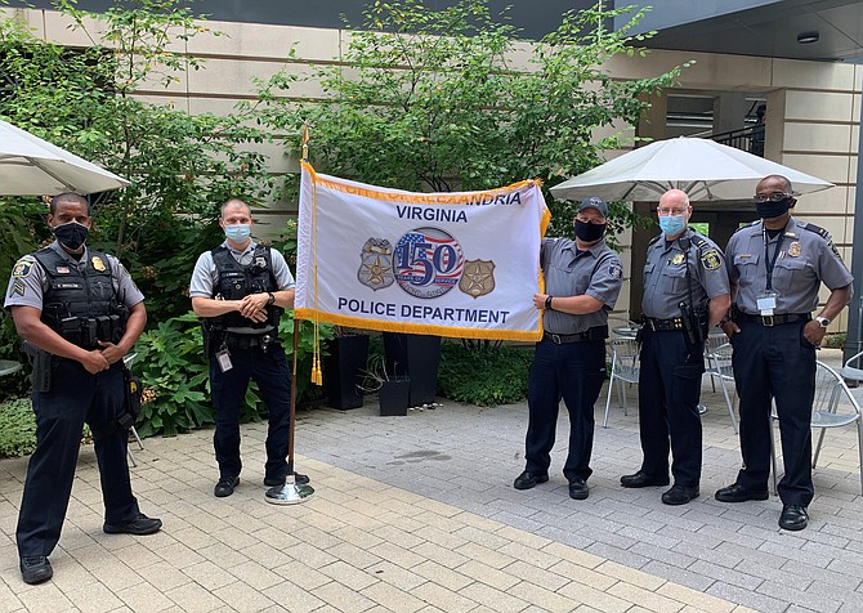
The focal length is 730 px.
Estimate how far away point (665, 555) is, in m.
4.145
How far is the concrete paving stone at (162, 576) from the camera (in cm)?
392.8
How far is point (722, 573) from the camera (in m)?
3.881
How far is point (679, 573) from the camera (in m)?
3.891
